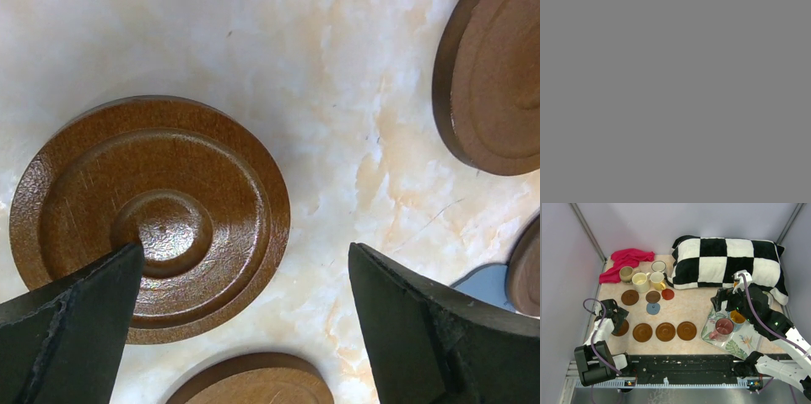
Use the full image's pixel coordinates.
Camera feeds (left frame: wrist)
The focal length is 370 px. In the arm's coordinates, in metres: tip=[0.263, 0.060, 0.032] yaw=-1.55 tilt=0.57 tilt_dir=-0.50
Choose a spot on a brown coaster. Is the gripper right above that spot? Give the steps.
Brown coaster: pixel (159, 177)
Going straight down, the gripper lands at: (236, 238)
Gap right in the picture: about -0.030 m
Gap up in the picture: about 0.030 m
Picture right, in the arm's axes = (cos(yaw), sin(yaw)) = (cos(-1.55), sin(-1.55)) = (0.021, -1.000)
Picture up, in the arm's axes = (-sin(yaw), cos(yaw)) = (1.000, 0.021)
Move = gap right * picture right + gap up * picture up = -0.030 * (0.021, -1.000) + 0.030 * (1.000, 0.021) = (0.029, 0.031) m
Goal = tip + move = (0.263, 0.060) + (0.029, 0.031) = (0.292, 0.091) m
Distance to move = sqrt(0.029^2 + 0.031^2) = 0.042 m
Lined up (within 0.02 m)? 0.042 >= 0.02, so no
